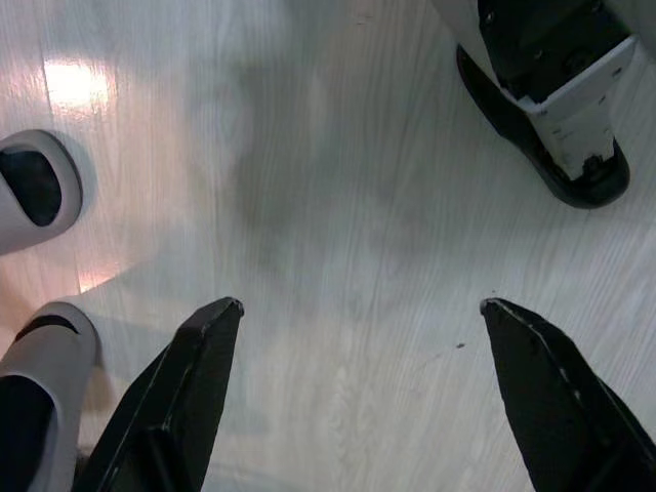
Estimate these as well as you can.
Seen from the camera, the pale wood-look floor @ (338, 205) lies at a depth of 42 cm.
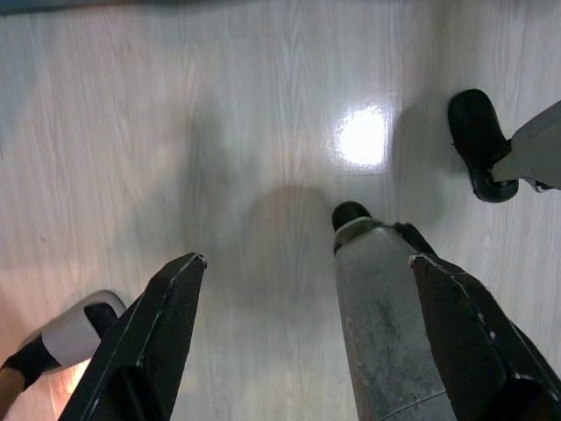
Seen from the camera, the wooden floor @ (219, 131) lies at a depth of 60 cm.
